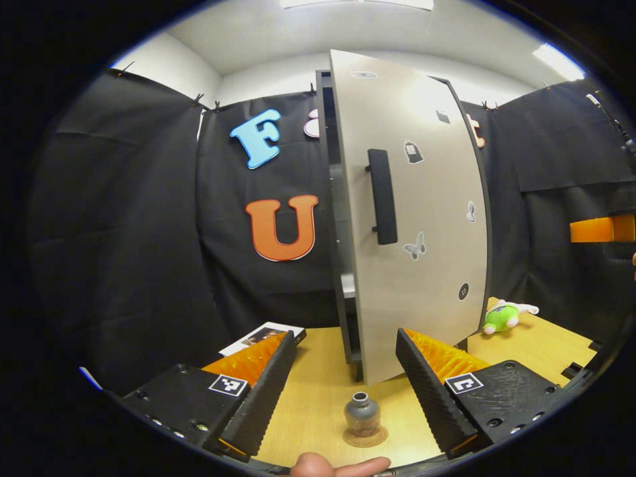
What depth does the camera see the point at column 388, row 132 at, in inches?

approx. 11.3 inches

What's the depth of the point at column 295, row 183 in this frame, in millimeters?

approx. 865 millimeters

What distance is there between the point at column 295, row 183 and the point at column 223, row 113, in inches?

approx. 26.8 inches

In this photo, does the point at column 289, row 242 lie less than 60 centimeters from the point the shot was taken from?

no

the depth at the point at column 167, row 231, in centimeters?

approx. 70.4 centimeters

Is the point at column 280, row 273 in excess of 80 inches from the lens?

no

